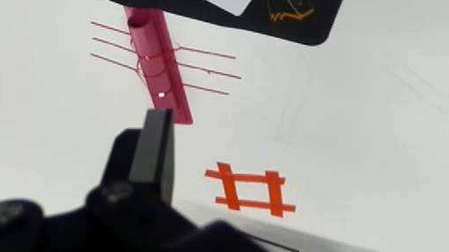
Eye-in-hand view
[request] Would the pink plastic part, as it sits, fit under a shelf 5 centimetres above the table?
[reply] Yes.
